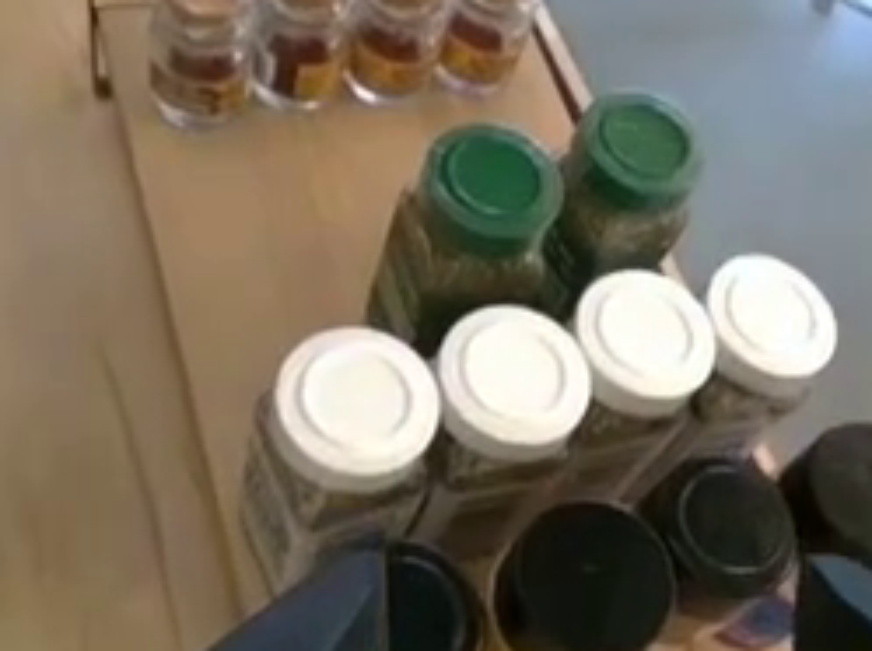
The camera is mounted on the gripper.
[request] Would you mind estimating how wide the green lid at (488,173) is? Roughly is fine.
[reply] Around 4 cm
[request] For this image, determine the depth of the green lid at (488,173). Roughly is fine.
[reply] Around 35 cm
